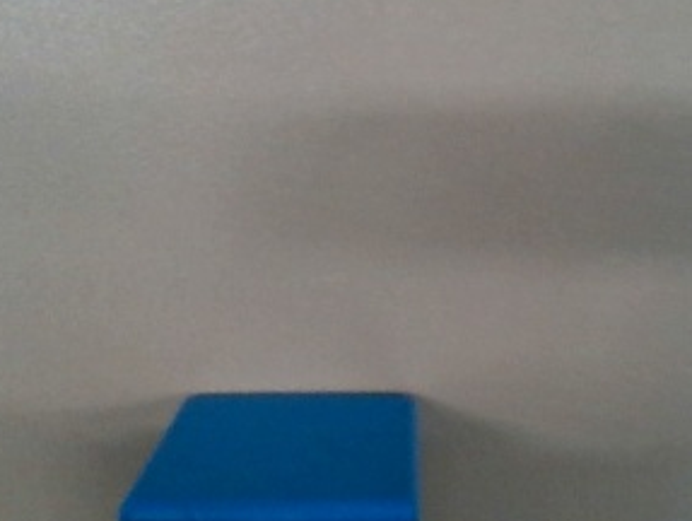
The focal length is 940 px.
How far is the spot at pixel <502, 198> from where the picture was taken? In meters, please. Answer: It's roughly 0.187 meters from the lens.
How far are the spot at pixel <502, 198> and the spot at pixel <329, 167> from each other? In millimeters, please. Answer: That's roughly 35 millimeters.
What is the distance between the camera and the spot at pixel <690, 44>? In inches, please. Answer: Its depth is about 7.0 inches.
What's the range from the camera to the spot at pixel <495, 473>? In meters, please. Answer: Close to 0.203 meters.
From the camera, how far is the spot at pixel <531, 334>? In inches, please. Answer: Somewhere near 7.7 inches.
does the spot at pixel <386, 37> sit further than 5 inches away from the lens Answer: Yes
